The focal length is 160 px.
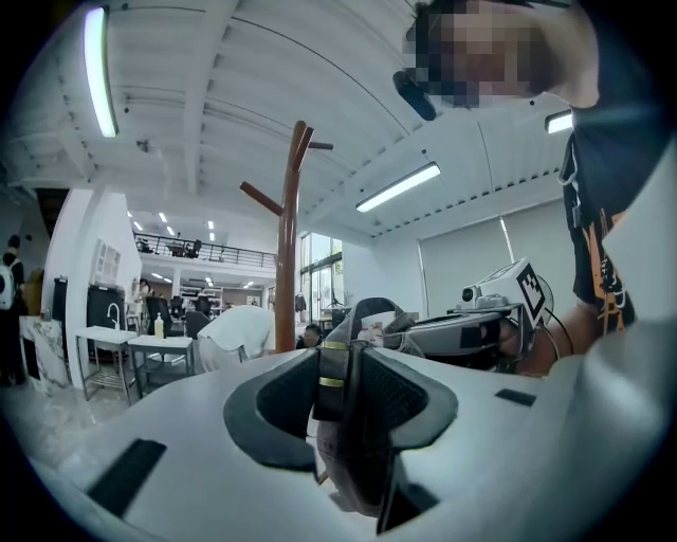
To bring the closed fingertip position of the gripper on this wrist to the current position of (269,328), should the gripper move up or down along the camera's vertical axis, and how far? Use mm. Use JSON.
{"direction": "down", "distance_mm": 419}

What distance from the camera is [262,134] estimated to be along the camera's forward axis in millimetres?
1278

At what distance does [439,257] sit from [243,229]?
5417 mm

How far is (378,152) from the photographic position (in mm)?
1605

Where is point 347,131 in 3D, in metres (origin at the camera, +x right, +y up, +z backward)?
(0.084, 1.414, -1.340)

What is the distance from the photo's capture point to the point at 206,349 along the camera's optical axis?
0.773 metres

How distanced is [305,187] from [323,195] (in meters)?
0.318

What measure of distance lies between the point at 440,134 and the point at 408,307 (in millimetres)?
3119

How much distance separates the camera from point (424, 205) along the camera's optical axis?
8.757ft

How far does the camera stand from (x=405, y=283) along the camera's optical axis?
11.085ft

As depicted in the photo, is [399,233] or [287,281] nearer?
[287,281]

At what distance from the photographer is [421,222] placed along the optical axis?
3117 millimetres

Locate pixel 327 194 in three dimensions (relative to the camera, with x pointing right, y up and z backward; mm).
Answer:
(-187, 1175, -2359)

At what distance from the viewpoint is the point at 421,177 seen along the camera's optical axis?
1.513 m

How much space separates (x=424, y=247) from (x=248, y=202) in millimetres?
3504

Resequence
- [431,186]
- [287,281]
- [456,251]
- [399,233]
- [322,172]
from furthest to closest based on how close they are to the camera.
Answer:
[399,233] > [456,251] > [431,186] > [322,172] > [287,281]

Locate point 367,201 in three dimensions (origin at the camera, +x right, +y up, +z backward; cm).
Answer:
(37.7, 90.3, -202.0)

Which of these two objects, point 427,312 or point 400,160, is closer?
point 400,160

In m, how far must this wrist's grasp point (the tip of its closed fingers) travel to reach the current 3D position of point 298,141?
0.430

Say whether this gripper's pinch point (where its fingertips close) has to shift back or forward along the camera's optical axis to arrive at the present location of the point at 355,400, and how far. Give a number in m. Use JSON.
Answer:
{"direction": "back", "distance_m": 0.021}

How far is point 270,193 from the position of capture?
2235mm

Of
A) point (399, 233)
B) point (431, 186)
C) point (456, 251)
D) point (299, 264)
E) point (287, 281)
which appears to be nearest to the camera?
point (287, 281)

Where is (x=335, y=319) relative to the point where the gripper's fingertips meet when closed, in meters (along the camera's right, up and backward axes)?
(-0.092, -1.158, -3.642)

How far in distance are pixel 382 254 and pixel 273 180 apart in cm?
283.8

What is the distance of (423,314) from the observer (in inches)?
120.89

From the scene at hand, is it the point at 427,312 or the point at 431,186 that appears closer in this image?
the point at 431,186

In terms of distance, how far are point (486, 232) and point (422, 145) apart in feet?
7.056
